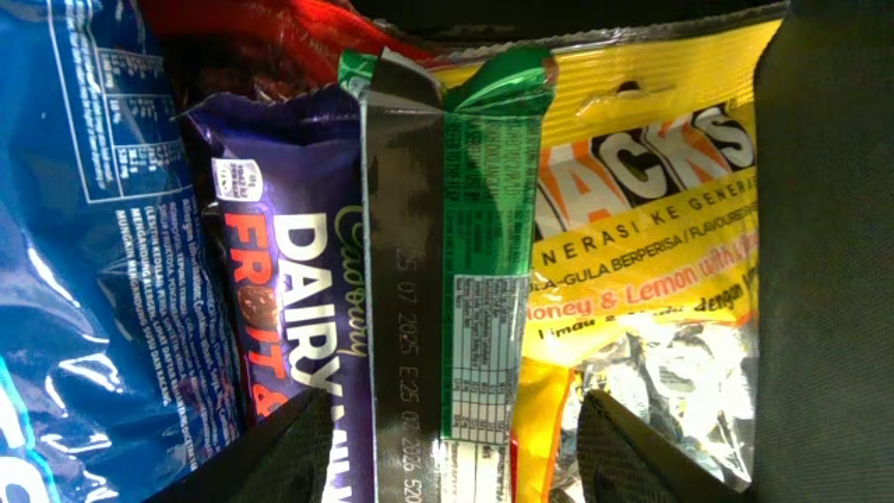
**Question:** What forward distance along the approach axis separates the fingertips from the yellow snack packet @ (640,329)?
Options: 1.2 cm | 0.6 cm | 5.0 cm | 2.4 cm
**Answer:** 2.4 cm

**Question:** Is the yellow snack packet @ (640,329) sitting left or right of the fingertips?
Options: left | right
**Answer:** right

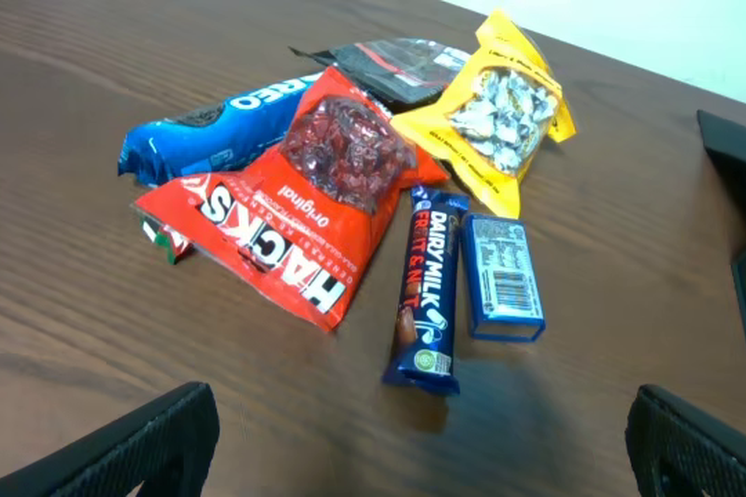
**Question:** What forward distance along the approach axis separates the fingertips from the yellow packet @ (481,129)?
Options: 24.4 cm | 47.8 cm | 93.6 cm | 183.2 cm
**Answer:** 24.4 cm

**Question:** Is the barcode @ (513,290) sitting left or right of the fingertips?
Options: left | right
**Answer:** right

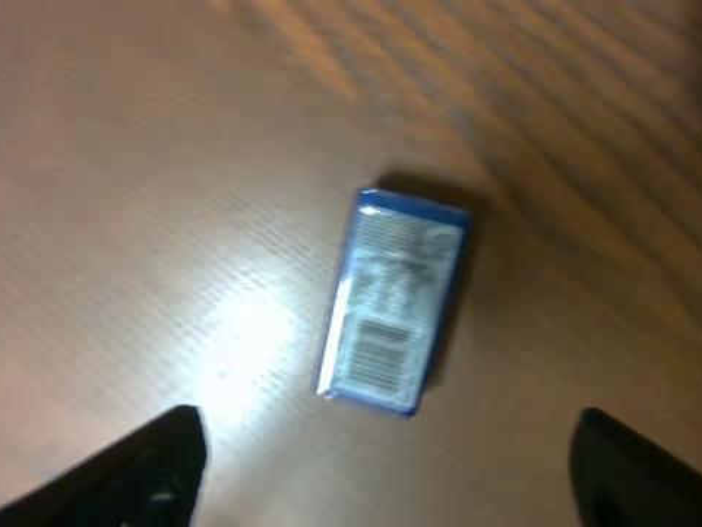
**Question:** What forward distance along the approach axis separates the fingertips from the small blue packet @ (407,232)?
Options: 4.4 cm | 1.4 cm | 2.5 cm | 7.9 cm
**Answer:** 7.9 cm

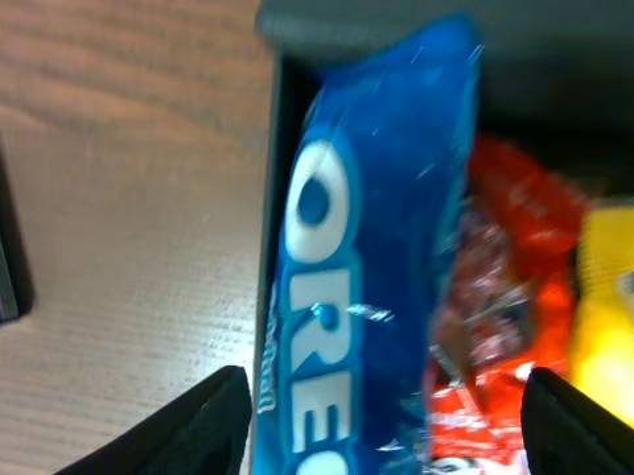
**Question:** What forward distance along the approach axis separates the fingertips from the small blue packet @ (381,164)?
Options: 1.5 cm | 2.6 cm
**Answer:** 2.6 cm

